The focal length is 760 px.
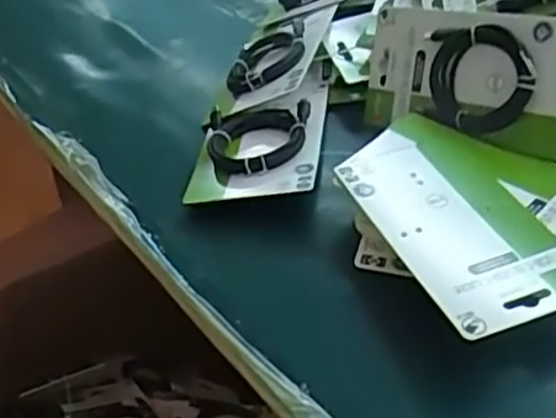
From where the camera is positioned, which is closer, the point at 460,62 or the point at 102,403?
the point at 460,62

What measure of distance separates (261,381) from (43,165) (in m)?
1.229

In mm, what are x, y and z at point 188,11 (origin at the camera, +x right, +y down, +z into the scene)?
(-103, -227, 872)

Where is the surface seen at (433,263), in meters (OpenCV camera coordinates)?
(0.098, 0.034, 0.476)

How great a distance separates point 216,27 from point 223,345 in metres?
0.472

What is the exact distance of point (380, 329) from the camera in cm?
50.7

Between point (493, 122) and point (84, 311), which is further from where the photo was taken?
point (84, 311)

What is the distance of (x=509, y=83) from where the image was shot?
0.568 m

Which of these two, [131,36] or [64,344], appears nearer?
[131,36]

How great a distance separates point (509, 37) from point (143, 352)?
2.111ft

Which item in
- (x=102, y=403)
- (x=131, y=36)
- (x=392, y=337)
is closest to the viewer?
(x=392, y=337)

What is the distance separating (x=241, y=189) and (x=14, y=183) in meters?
1.136

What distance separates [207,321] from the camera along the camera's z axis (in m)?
0.479

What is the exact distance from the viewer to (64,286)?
93.5 centimetres

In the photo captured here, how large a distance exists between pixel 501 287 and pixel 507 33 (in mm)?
213

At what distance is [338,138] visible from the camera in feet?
2.218

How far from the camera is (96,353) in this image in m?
0.997

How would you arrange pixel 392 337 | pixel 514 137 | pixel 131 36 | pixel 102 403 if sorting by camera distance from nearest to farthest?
pixel 392 337 → pixel 514 137 → pixel 131 36 → pixel 102 403

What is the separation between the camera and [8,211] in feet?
5.351

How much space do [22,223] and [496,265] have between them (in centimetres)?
138.1

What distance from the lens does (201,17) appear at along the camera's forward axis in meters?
0.855

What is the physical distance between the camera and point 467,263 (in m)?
0.473

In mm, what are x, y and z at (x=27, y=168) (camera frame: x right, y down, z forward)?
(-513, -83, 1562)
